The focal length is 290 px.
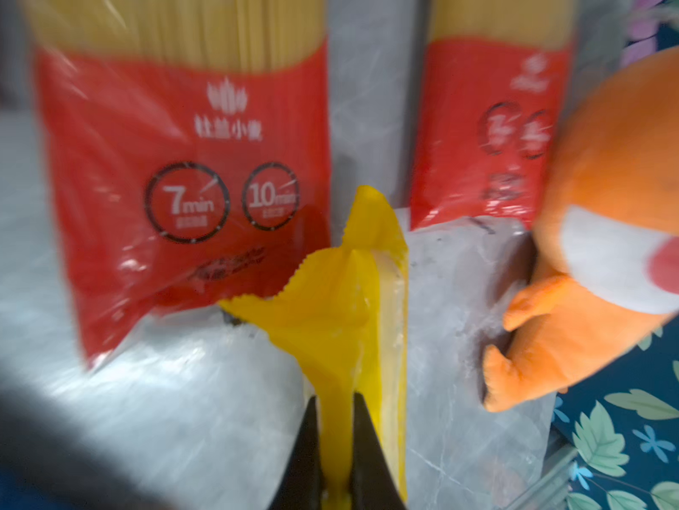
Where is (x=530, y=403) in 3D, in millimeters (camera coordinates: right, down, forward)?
(179, 130, 275)

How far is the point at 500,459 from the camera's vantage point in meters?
0.272

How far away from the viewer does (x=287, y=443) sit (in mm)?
151

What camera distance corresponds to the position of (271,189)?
0.090 metres

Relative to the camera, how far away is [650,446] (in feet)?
0.980

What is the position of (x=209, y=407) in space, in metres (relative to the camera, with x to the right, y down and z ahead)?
(-0.057, 0.062, 0.126)

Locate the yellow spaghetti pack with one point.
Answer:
(331, 318)

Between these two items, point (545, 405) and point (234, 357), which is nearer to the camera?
point (234, 357)

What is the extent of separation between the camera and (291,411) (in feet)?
0.482

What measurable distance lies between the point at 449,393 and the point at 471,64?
0.629ft

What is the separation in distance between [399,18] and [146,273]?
5.43 inches

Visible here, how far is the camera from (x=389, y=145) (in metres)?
0.137

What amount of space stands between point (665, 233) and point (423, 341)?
0.122 m

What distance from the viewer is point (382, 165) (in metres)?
0.138

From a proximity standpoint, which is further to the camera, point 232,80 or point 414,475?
point 414,475

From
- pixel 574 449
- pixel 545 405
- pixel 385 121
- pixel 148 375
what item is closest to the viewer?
pixel 148 375

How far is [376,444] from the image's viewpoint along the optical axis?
3.03 inches

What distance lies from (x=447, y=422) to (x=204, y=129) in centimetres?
23.5
